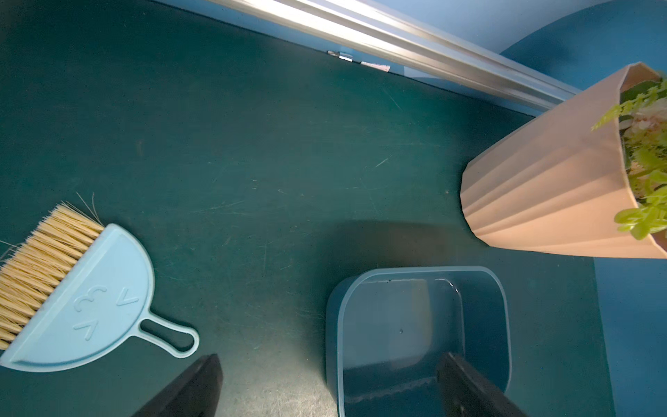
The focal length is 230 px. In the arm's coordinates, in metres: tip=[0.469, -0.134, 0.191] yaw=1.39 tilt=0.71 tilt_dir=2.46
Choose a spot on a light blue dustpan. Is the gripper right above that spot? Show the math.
Light blue dustpan: at (96, 309)
Where the gripper would land: (269, 293)
Offset right in the picture: about -0.148 m
Offset up in the picture: about -0.004 m
Picture right, in the arm's axes = (cos(yaw), sin(yaw)) = (cos(1.39), sin(1.39)) = (0.180, 0.984)
Picture up, in the arm's axes = (-sin(yaw), cos(yaw)) = (-0.984, 0.180)
Move = offset right * picture right + offset up * picture up = -0.148 * (0.180, 0.984) + (-0.004) * (-0.984, 0.180) = (-0.023, -0.146) m
Goal = tip + move = (0.469, -0.134) + (-0.023, -0.146) = (0.446, -0.280) m
Length of the move = sqrt((-0.023)^2 + (-0.146)^2) = 0.148 m
Lined up (within 0.02 m)? 0.148 >= 0.02, so no
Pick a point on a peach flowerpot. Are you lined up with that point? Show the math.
Peach flowerpot: at (545, 188)
Where the gripper would land: (269, 293)
Offset right in the picture: about 0.281 m
Offset up in the picture: about 0.106 m
Picture right, in the arm's axes = (cos(yaw), sin(yaw)) = (cos(1.39), sin(1.39)) = (0.180, 0.984)
Picture up, in the arm's axes = (-sin(yaw), cos(yaw)) = (-0.984, 0.180)
Move = offset right * picture right + offset up * picture up = 0.281 * (0.180, 0.984) + 0.106 * (-0.984, 0.180) = (-0.054, 0.296) m
Goal = tip + move = (0.469, -0.134) + (-0.054, 0.296) = (0.415, 0.162) m
Length of the move = sqrt((-0.054)^2 + 0.296^2) = 0.301 m
Lined up (within 0.02 m)? 0.301 >= 0.02, so no
